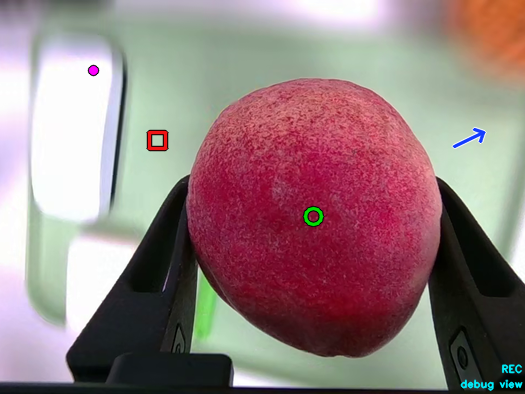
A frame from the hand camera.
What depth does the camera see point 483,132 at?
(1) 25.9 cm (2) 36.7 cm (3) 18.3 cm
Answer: (1)
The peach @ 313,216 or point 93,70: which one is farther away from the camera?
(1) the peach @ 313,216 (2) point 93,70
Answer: (2)
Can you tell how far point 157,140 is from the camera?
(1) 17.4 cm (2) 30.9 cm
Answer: (2)
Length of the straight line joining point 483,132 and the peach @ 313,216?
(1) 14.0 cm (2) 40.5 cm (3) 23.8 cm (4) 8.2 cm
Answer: (3)
